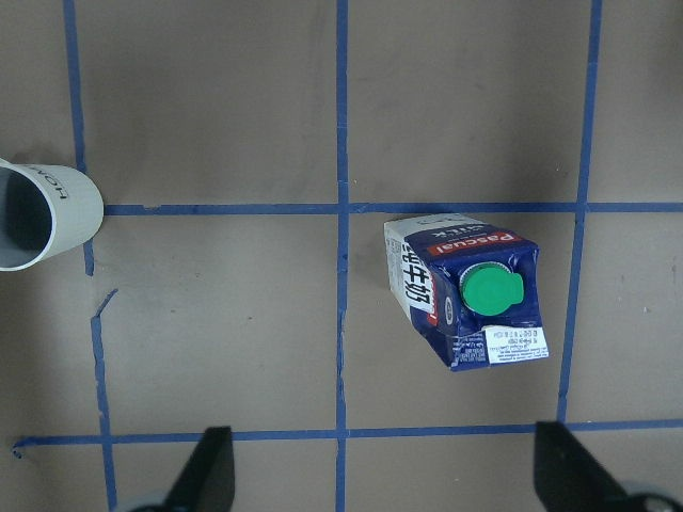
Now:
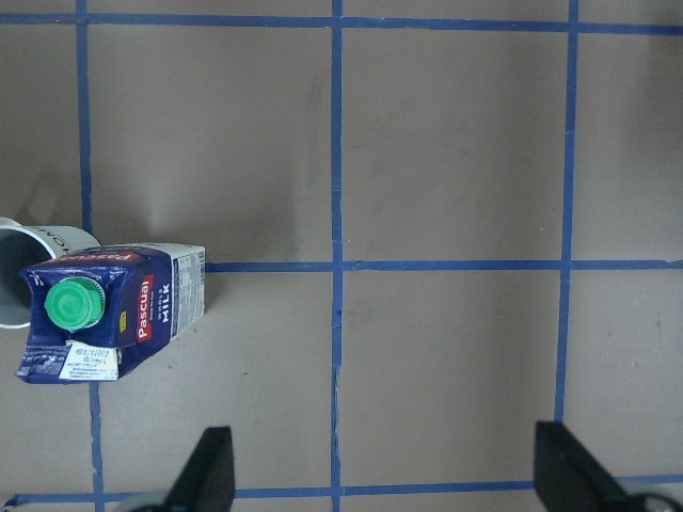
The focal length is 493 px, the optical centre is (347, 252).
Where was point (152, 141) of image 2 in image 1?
[145, 74]
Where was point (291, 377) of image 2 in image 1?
[296, 321]
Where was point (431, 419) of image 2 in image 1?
[438, 364]
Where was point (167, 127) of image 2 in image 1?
[161, 58]
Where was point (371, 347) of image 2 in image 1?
[378, 291]
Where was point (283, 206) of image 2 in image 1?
[286, 144]
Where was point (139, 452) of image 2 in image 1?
[144, 396]
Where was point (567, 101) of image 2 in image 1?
[590, 30]
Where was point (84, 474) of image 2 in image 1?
[91, 416]
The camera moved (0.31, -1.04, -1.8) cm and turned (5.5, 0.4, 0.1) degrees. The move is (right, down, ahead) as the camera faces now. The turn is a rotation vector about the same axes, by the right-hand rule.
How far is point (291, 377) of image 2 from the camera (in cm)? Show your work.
Match in image 1: (296, 321)
Lens distortion: small
With the camera's turn undone = (296, 321) rotated by (-5.5, -0.4, -0.1) degrees = (292, 370)
Shift in y = 370 - 377 = -7 px, too small to triangulate
Depth by eye ≈ 51.0 cm
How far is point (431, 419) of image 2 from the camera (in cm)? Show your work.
Match in image 1: (438, 364)
Lens distortion: small
With the camera's turn undone = (438, 364) rotated by (-5.5, -0.4, -0.1) degrees = (437, 415)
Shift in x = 437 - 431 = 6 px, too small to triangulate
Depth by eye ≈ 52.2 cm
